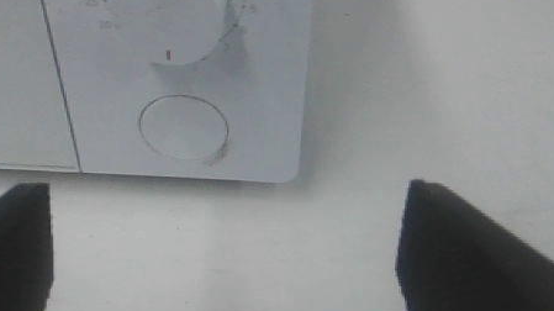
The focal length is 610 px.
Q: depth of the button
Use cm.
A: 24.5
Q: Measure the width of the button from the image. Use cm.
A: 3.6
